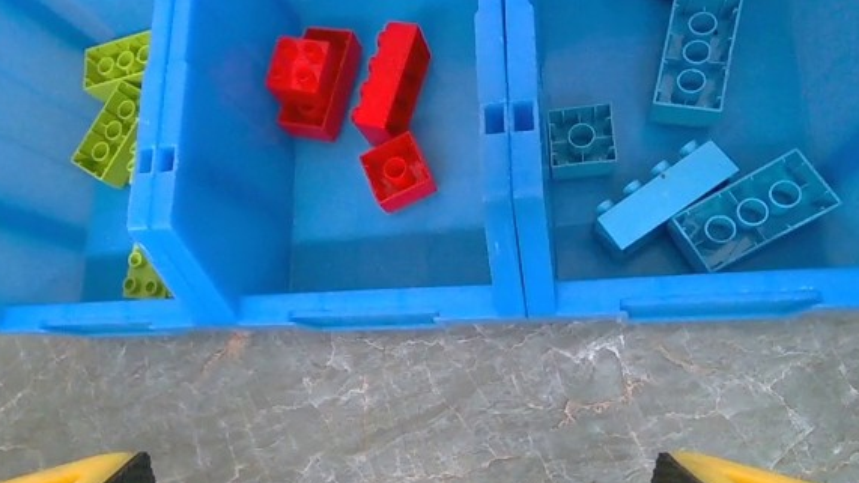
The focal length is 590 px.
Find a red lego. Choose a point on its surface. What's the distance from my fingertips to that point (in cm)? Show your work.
Where the fingertips would meet: at (401, 479), depth: about 9.3 cm
Red lego: at (400, 60), depth: about 32.4 cm
Forward = object depth - fingertip depth = 32.4 - 9.3 = 23.1 cm
Right of the fingertips: about 0.1 cm
Down from the fingertips: about -14.4 cm
Straight-line distance = sqrt(forward^2 + right^2 + down^2) = sqrt(23.1^2 + 0.1^2 + (-14.4)^2) = 27.2 cm
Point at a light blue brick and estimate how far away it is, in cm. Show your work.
Location: (781, 196)
Edge pixels: (736, 183), (770, 243)
Size in pixels = sqrt((770 - 736)^2 + (243 - 183)^2) = 69 px
True size: about 3.1 cm
Depth = focal length * true size / size in pixels = 590 * 3.1 / 69 = 26.5 cm
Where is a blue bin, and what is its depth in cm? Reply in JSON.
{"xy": [584, 30], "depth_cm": 33.1}
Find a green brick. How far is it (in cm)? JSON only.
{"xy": [116, 60], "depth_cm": 39.9}
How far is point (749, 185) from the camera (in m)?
0.269
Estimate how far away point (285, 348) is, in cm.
34.4
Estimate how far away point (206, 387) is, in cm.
35.2
